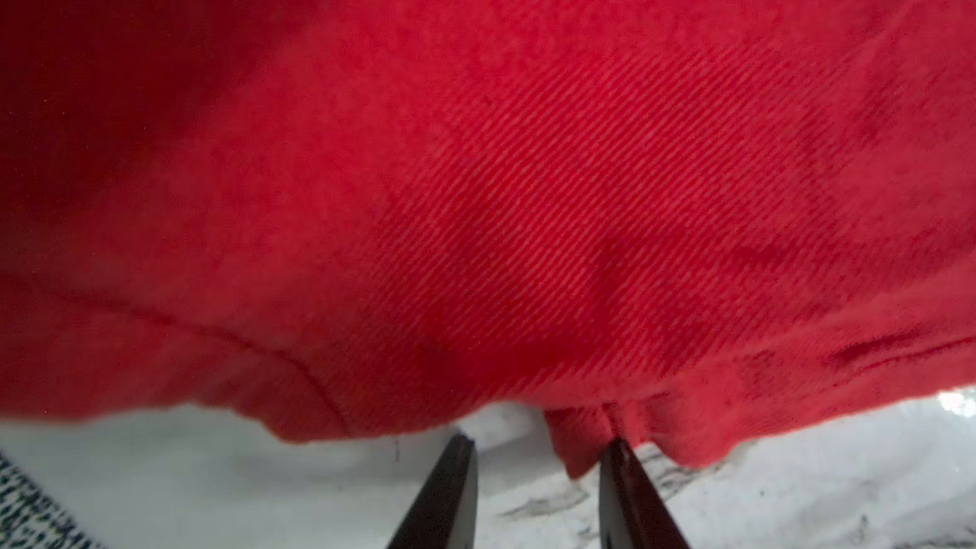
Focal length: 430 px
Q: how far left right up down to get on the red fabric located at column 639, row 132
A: right 1.7 cm, up 6.9 cm
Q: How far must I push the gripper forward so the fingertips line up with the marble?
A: 1.1 cm
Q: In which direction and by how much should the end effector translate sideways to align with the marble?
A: right 12.2 cm
